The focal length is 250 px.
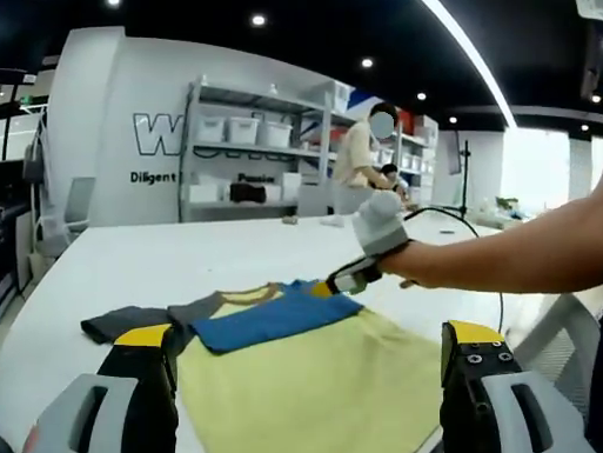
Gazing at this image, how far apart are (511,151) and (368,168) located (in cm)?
460.4

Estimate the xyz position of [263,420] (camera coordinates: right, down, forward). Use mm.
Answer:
(-43, 209, 207)

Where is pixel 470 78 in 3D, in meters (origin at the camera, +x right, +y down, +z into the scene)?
(2.908, -2.536, 3.001)

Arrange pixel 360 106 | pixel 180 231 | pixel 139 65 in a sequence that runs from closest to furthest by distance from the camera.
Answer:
pixel 180 231, pixel 139 65, pixel 360 106

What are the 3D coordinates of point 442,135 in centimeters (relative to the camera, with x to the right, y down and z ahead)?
(330.9, -210.9, 492.6)

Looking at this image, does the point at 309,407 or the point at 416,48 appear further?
the point at 416,48

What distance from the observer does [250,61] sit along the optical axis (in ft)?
8.549

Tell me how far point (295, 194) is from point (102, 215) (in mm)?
2161

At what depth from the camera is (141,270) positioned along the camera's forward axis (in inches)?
21.27

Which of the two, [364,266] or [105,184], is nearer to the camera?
[364,266]

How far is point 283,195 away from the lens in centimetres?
266.6

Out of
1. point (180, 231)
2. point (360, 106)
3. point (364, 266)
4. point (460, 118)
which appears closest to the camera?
point (364, 266)

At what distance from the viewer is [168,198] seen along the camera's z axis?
2441mm

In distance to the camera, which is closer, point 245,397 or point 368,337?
point 245,397

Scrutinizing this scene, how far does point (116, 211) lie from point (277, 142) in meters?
1.878

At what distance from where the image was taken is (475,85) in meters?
3.167

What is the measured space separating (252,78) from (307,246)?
8.799 feet

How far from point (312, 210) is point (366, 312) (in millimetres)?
2212

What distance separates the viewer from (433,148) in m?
4.639

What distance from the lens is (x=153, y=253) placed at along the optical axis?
0.667 metres

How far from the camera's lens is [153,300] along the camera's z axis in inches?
16.48

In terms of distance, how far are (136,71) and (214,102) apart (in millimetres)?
1042

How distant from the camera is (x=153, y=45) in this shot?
187.3cm
